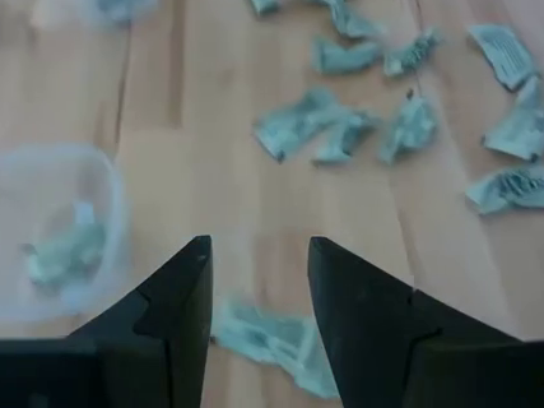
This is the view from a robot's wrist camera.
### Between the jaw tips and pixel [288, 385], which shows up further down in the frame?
pixel [288, 385]

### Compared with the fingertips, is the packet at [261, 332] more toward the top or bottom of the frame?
bottom

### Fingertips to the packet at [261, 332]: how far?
0.120 m

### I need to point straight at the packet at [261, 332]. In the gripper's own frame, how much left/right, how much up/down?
0.009 m right, then 0.090 m down

